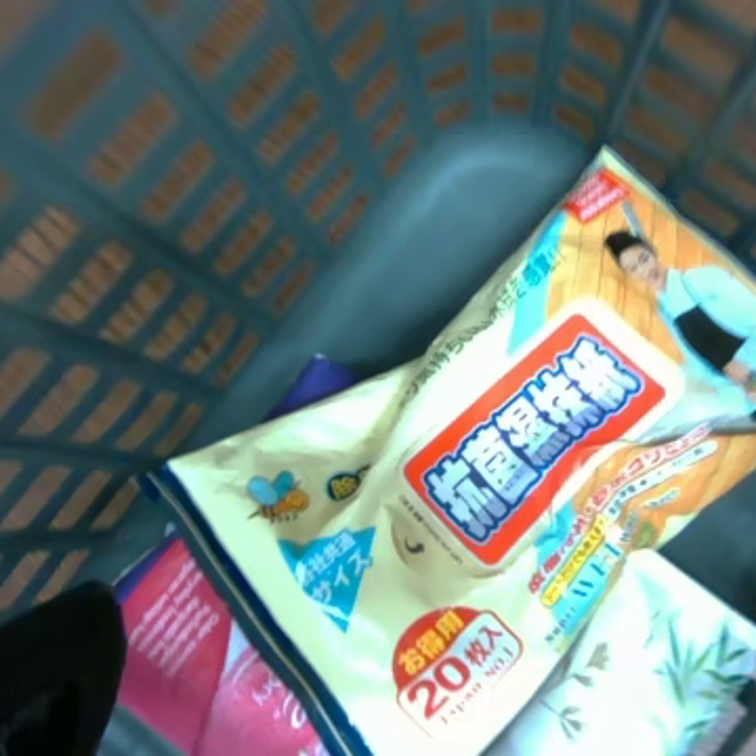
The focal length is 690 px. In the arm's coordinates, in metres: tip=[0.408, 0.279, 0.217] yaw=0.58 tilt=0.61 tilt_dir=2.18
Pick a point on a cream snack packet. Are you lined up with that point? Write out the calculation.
Cream snack packet: pixel (418, 521)
Spot straight below the gripper: (469, 546)
Gap right in the image ≈ -0.016 m
Gap up in the image ≈ 0.007 m
Image right, in the arm's axes = (cos(yaw), sin(yaw)) = (cos(0.58), sin(0.58)) = (0.836, 0.548)
Image up, in the arm's axes = (-sin(yaw), cos(yaw)) = (-0.548, 0.836)
Move = gap right · image right + gap up · image up = -0.016 · (0.836, 0.548) + 0.007 · (-0.548, 0.836) = (-0.017, -0.003) m
Goal = tip + move = (0.408, 0.279) + (-0.017, -0.003) = (0.391, 0.276) m
Distance to move = √((-0.017)² + (-0.003)²) = 0.017 m
Lined up (within 0.02 m)? 0.017 < 0.02, so yes
